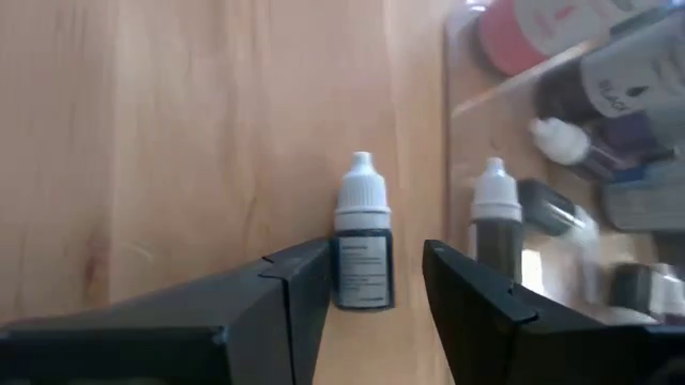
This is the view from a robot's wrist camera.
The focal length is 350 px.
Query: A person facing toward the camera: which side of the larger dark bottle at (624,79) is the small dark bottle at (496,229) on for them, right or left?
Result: right
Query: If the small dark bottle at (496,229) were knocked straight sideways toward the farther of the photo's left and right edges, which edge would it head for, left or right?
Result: left
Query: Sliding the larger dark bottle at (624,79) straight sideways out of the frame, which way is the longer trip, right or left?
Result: left
